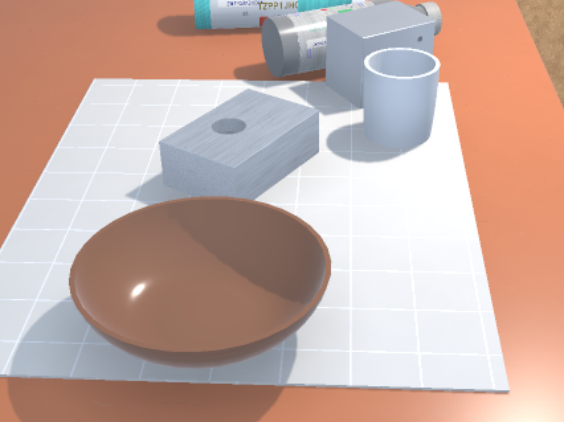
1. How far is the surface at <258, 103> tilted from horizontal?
0 degrees
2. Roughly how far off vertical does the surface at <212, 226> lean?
34 degrees
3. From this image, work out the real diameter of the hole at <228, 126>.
25 mm
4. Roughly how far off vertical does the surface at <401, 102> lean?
1 degree
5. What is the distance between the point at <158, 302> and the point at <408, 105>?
250 mm
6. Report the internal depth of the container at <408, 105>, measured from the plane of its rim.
53 mm
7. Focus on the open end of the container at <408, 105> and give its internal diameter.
49 mm
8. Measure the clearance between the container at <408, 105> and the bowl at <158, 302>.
162 mm
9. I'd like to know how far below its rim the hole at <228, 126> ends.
10 mm
